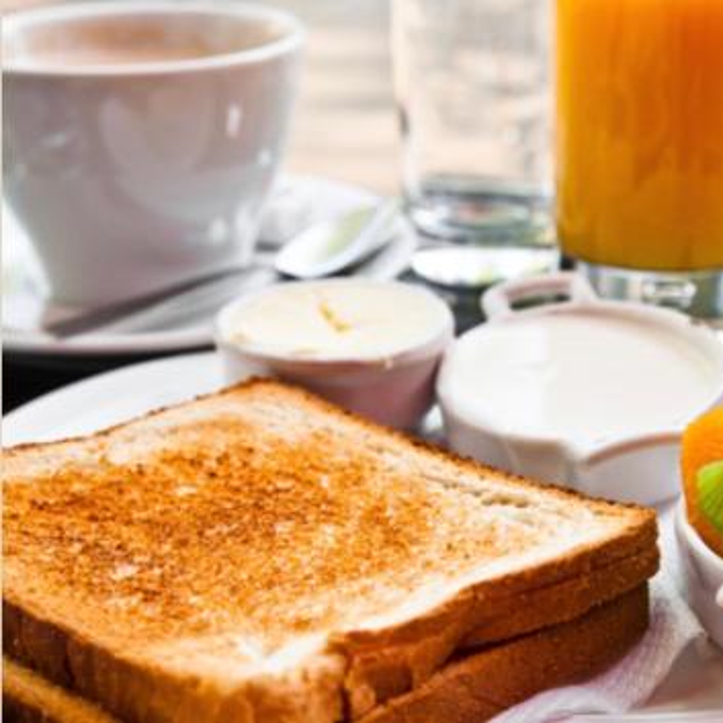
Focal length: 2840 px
Estimate the distance between the camera and the small white dish at (x=580, y=388). Measure in mm.
Answer:
Approx. 776 mm
how far away is the spoon at (x=230, y=283) from the camera in this shot
Measure in mm.
Answer:
Approx. 909 mm
Do you think the point at (x=109, y=605) or the butter pat is closer to the camera?
Answer:
The point at (x=109, y=605)
How far is the point at (x=191, y=293) from where the picture was taken (mm)?
Answer:
Approx. 898 mm
Is the camera more than 2000 mm away from the bowl of butter at (x=343, y=343)? Yes or no?
Answer:
No
